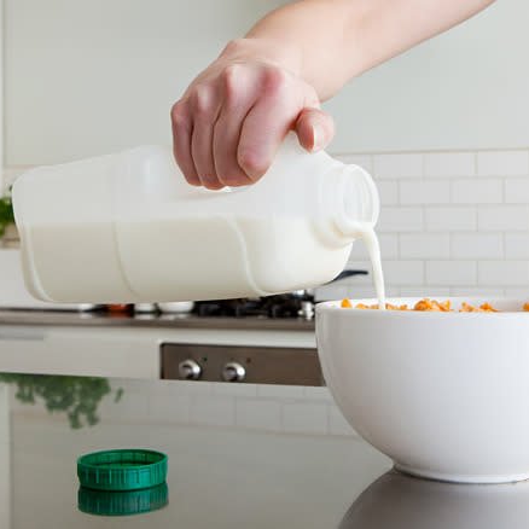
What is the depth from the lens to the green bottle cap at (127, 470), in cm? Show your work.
Edges: (76, 470), (167, 470)
True span across the view ≈ 5.1 cm
Apparent span = 167 - 76 = 91 px
Focal length ≈ 820 px
Depth = focal length × true span / apparent span = 820 × 5.1 / 91 = 46.0 cm
